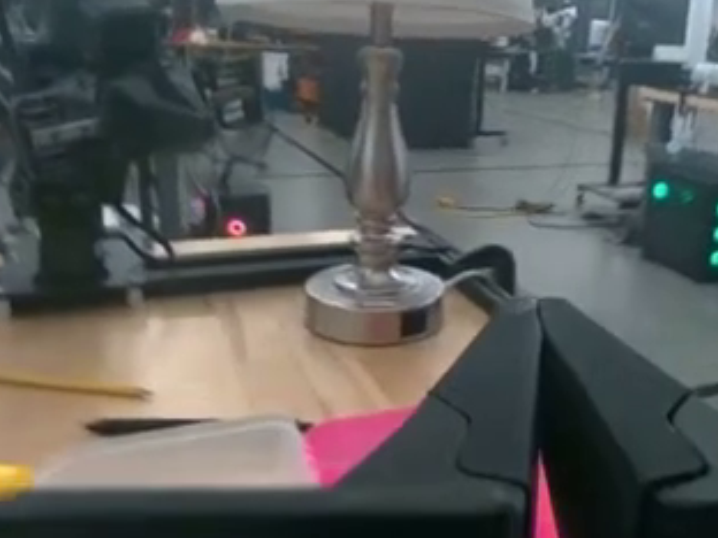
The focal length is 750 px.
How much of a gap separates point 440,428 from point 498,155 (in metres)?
5.43

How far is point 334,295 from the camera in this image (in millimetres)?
667

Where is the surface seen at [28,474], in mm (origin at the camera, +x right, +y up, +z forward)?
(-182, -114, 460)

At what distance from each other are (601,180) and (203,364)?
14.416ft

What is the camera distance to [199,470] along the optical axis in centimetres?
44.0

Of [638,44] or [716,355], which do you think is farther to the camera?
[638,44]

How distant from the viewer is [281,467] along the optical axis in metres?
0.43

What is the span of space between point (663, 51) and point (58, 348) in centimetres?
395.2

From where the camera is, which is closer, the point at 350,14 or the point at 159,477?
the point at 159,477

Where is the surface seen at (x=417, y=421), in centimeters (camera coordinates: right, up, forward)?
(0.6, -1.4, 7.0)

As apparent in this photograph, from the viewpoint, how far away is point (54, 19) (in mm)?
608

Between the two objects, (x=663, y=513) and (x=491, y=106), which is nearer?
(x=663, y=513)

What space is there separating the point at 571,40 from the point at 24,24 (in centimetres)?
497.4

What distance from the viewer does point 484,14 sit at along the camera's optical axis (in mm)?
554

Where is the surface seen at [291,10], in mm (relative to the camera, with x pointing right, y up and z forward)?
(-57, 224, 646)

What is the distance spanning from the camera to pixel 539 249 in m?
3.73

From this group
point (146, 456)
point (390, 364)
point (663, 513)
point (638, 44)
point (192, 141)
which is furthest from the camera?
point (638, 44)

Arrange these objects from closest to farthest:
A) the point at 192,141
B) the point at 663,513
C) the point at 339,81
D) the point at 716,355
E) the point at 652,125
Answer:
1. the point at 663,513
2. the point at 192,141
3. the point at 716,355
4. the point at 652,125
5. the point at 339,81

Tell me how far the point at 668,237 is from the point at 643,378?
11.864ft

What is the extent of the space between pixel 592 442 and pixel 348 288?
59.4cm

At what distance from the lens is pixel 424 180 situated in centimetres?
482.9

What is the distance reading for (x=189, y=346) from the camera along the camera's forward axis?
0.65 metres

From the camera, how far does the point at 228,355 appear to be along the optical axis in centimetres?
62.8
